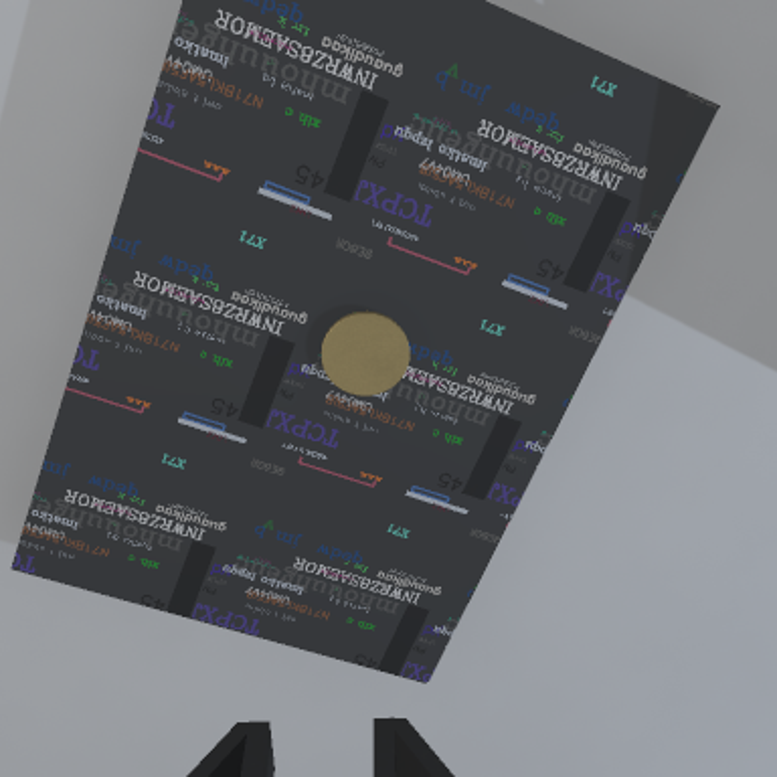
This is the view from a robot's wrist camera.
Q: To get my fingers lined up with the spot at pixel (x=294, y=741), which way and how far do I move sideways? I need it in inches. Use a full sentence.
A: The off-center distance of the spot at pixel (x=294, y=741) from the gripper centerline is 1 in left.
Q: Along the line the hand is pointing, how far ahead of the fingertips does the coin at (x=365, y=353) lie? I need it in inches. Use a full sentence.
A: The along-axis distance from the fingertips to the coin at (x=365, y=353) works out to 5 in.
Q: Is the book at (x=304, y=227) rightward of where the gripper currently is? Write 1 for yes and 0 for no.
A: 0
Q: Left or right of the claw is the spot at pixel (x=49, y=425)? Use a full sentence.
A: In the photo, the spot at pixel (x=49, y=425) is found to the left of the gripper.
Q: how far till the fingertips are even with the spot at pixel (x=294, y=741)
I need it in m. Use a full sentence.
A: In the pointing direction, the distance still to close between the jaws and the spot at pixel (x=294, y=741) is 0.13 m.
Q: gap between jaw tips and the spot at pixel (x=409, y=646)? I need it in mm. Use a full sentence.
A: The separation between the fingertips and the spot at pixel (x=409, y=646) measures 163 mm.
